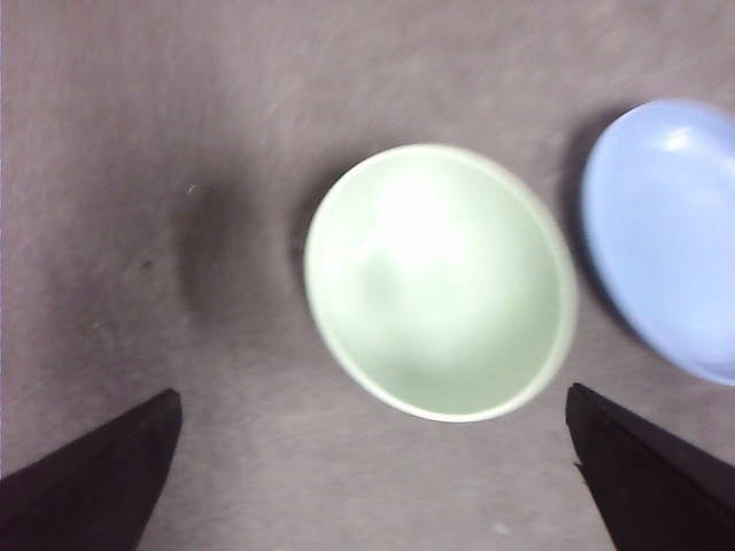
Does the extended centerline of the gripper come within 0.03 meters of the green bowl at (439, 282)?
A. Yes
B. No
B
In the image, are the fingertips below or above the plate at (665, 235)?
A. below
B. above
A
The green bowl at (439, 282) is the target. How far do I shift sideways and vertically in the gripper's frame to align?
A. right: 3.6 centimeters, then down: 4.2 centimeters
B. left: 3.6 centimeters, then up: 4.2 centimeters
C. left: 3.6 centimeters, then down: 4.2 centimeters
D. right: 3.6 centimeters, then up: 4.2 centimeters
A
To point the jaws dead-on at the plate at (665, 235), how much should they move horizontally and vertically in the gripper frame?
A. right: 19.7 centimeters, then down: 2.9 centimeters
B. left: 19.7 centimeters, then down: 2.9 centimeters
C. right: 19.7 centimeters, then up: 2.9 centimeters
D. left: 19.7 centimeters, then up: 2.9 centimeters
A
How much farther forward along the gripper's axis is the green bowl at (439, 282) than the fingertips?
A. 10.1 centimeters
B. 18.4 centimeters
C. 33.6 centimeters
B
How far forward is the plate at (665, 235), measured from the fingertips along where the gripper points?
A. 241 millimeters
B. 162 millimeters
A
